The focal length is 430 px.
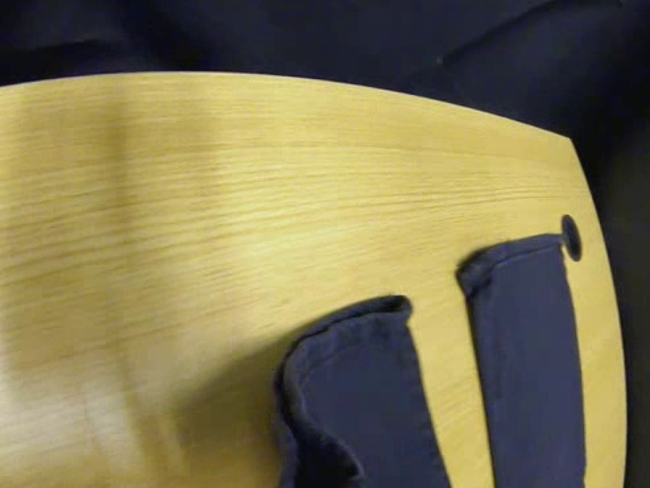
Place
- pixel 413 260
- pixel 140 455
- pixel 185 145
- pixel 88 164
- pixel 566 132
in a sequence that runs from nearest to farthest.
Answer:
pixel 140 455, pixel 88 164, pixel 185 145, pixel 413 260, pixel 566 132

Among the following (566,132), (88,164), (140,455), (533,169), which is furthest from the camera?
(566,132)

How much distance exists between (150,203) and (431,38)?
22.67 inches

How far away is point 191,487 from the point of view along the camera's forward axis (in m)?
0.131

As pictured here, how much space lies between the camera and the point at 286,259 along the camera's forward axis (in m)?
0.188

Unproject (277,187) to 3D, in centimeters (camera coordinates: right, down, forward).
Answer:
(-2.2, -3.0, 19.5)

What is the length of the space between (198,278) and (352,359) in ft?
0.275

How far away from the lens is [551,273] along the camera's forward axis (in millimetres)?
327

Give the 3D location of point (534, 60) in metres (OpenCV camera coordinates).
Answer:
(0.304, -0.335, 0.529)

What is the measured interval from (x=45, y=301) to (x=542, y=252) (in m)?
0.341

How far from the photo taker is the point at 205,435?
0.142 meters

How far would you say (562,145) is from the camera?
0.479 m

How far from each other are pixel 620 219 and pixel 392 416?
0.488 metres

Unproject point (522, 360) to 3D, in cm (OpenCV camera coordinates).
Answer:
(14.7, 9.2, 27.4)

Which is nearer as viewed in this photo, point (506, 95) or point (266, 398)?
point (266, 398)

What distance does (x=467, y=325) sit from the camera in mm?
252

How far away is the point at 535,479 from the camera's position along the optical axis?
0.876 ft

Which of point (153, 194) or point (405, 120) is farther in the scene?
point (405, 120)

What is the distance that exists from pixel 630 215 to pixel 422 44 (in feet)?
1.342

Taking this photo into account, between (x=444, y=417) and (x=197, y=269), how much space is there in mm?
173

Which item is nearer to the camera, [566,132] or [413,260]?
[413,260]

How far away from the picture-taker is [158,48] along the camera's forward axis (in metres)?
0.590

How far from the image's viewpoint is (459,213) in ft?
0.906
